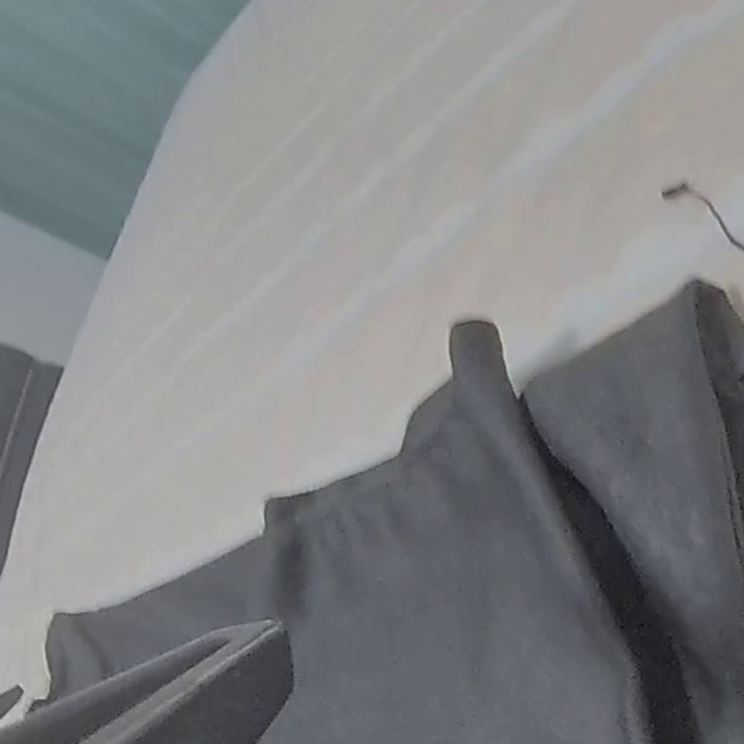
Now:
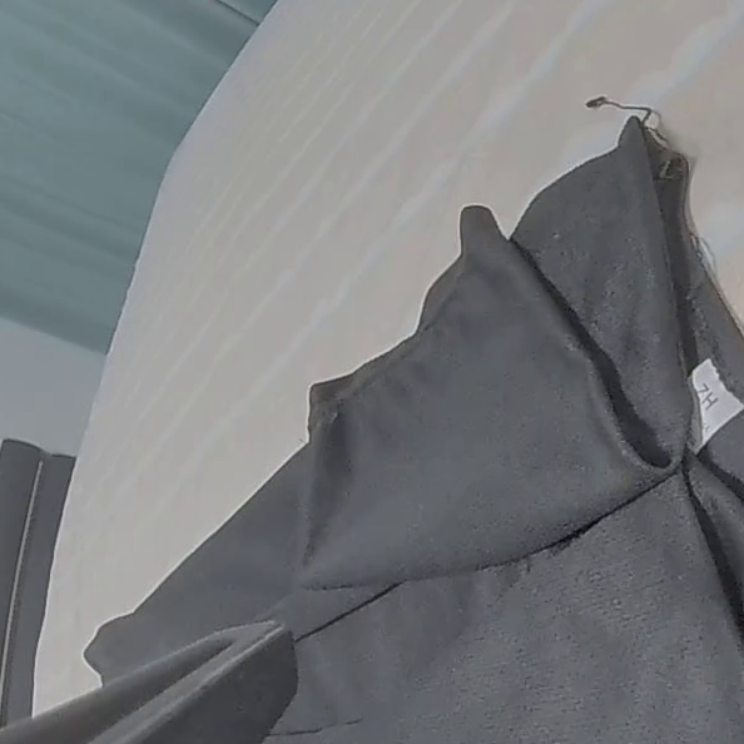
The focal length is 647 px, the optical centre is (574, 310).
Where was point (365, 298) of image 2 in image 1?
[349, 355]
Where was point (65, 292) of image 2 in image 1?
[75, 195]
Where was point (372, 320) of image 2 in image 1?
[353, 392]
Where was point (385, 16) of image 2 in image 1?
out of view
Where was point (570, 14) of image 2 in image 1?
[650, 36]
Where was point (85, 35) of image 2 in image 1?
out of view
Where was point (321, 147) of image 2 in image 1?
[327, 122]
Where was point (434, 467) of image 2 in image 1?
[402, 668]
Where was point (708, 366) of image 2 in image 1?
out of view
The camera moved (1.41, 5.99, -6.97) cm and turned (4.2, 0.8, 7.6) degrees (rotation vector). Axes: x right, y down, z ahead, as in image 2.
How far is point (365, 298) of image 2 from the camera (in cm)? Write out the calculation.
Match in image 1: (349, 355)
Lens distortion: too large to triangulate
Depth by eye ~ 34.5 cm
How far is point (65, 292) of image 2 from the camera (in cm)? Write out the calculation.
Match in image 1: (75, 195)
Lens distortion: too large to triangulate
Depth by eye ~ 213.9 cm
